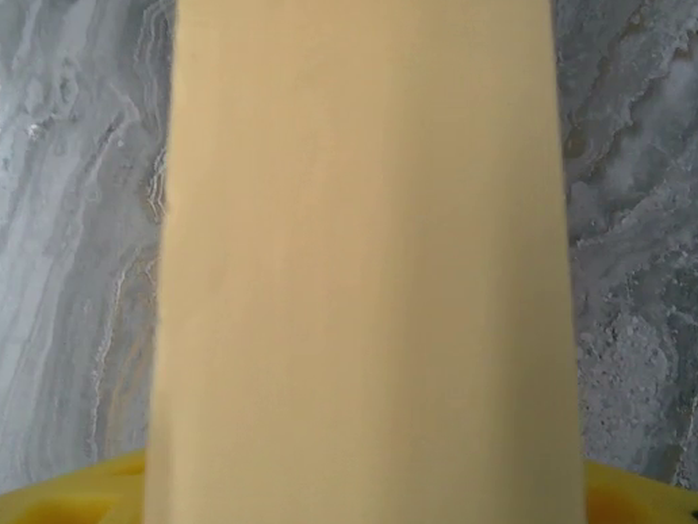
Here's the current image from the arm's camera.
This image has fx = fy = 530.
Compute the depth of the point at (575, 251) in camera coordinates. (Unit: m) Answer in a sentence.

It's 0.170 metres away.

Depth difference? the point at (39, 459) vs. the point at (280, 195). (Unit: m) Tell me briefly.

Around 0.088 metres, I think.

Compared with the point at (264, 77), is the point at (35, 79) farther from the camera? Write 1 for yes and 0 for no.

1

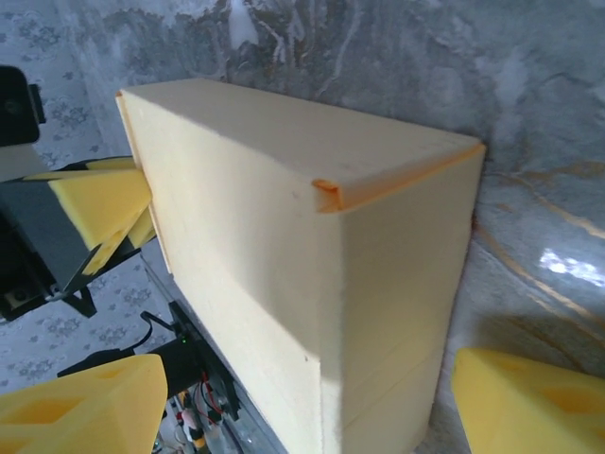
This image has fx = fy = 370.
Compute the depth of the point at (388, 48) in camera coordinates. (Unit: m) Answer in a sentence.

It's 0.088 metres away.

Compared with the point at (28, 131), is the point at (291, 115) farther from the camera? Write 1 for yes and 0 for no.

0

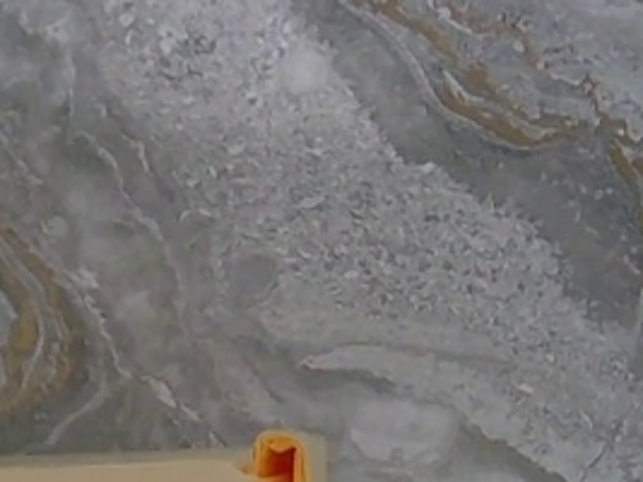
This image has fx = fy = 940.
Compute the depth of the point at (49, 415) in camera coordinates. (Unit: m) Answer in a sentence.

It's 0.215 metres away.

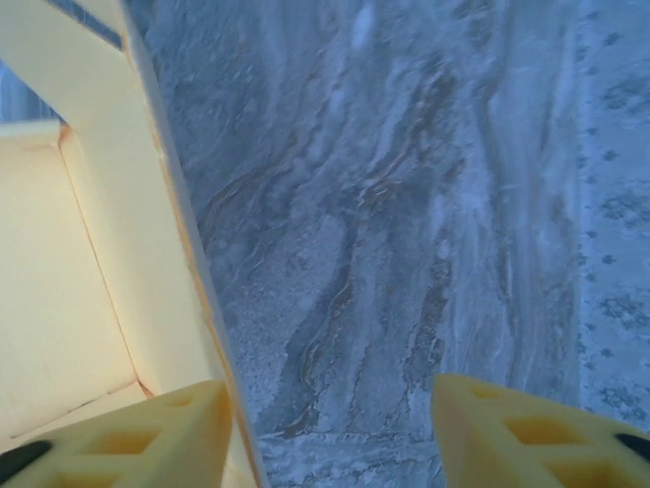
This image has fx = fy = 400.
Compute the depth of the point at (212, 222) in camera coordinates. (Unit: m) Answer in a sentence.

It's 0.248 metres away.

